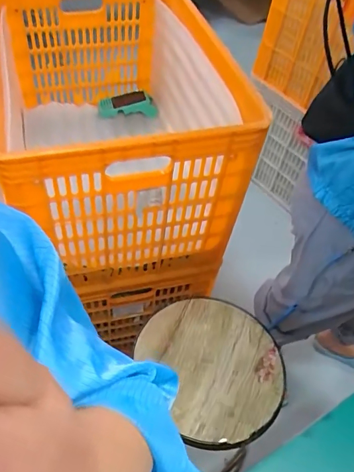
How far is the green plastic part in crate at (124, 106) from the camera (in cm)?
122.1
